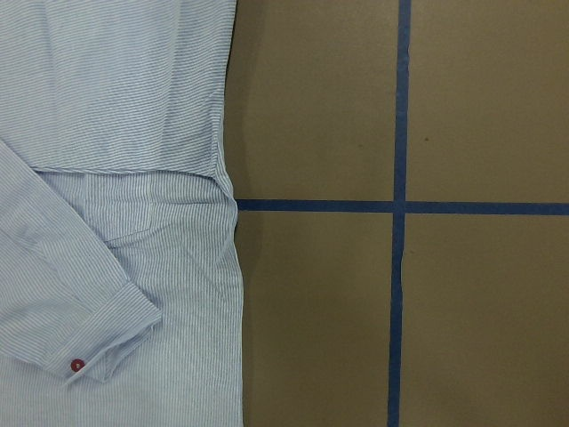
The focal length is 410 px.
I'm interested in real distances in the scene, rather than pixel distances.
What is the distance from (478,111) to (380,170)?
3.65 inches

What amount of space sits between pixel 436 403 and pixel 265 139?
268 millimetres

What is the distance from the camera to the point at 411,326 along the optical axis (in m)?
0.35

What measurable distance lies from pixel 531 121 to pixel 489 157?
0.144 ft

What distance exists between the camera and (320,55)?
351 millimetres

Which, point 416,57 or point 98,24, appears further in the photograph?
point 98,24

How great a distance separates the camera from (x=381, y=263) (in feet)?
1.15

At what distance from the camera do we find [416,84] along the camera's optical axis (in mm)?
343

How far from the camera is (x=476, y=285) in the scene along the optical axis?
0.34 m

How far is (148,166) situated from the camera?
14.20 inches

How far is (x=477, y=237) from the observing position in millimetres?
341

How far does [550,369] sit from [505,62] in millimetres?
255

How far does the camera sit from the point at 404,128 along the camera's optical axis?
0.34 metres

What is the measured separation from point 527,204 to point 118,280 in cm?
35.5

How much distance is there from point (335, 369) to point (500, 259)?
16.7 centimetres

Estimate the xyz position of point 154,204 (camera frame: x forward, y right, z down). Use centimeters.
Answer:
(36.4, -11.6, -0.7)

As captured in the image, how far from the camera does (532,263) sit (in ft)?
1.10

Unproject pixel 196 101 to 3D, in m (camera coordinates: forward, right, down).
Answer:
(0.350, -0.076, -0.094)

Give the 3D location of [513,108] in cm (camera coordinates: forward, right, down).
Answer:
(33.6, 18.6, -8.5)

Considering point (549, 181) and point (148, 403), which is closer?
point (549, 181)

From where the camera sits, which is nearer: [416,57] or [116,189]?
[416,57]
